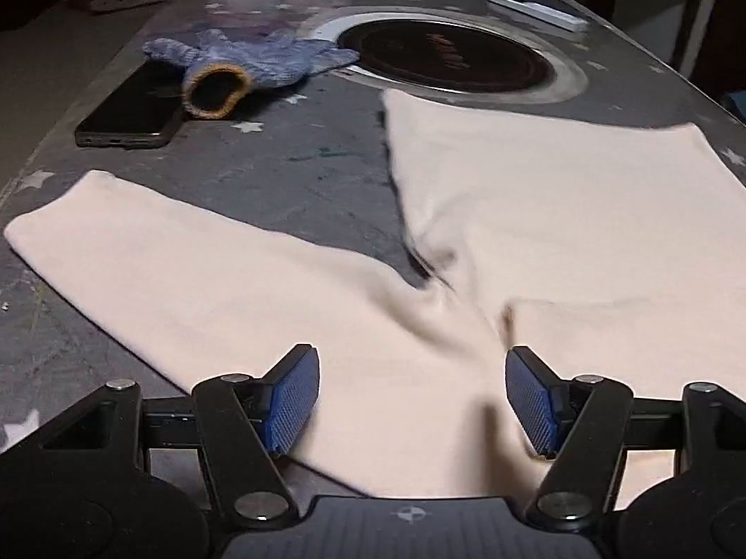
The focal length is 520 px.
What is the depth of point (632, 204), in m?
0.31
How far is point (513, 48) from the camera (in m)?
0.58
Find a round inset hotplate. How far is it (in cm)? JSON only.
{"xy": [446, 60], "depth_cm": 51.3}
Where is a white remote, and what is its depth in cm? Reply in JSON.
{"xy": [537, 11], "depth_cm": 70.3}
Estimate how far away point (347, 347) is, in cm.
19.7
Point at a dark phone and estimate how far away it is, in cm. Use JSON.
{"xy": [138, 109], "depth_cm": 33.0}
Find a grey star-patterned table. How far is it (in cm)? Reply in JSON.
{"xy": [299, 172], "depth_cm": 30.4}
